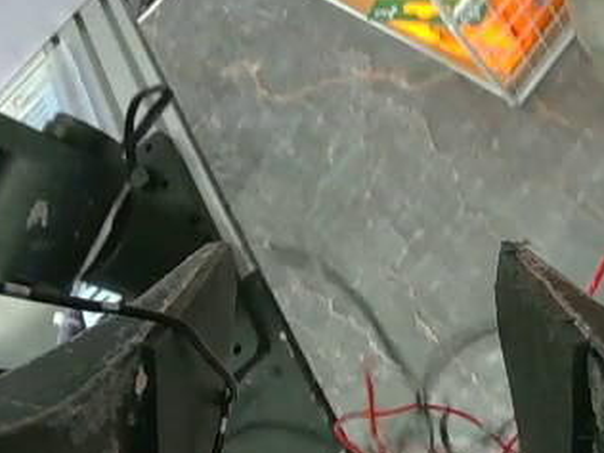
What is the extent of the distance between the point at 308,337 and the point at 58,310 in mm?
215

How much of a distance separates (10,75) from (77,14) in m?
0.083

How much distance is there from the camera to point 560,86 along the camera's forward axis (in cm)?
36.4

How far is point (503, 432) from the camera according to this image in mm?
326

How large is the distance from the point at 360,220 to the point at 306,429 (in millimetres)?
112

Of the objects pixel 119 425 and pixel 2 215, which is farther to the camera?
pixel 2 215

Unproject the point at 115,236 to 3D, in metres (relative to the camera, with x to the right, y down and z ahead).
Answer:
(-0.099, 0.005, 0.415)

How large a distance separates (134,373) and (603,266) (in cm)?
27.8

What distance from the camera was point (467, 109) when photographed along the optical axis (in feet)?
1.293

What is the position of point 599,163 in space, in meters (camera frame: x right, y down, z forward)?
(0.140, -0.029, 0.339)

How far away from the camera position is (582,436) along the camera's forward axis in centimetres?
9.0

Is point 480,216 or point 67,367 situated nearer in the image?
point 67,367

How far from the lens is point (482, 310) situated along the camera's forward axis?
0.351 m

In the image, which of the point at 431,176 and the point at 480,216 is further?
the point at 431,176

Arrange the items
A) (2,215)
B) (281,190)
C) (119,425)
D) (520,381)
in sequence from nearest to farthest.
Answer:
(119,425), (520,381), (2,215), (281,190)

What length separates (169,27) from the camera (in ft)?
1.925

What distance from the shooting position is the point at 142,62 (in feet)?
1.940

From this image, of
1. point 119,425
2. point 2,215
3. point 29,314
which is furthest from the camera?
point 29,314

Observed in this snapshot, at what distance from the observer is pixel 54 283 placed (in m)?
0.384

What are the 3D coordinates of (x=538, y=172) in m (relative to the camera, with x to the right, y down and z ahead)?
(0.116, -0.026, 0.356)

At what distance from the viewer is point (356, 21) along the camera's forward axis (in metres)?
0.467

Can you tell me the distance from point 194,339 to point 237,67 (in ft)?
1.394

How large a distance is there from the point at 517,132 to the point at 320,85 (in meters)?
0.143
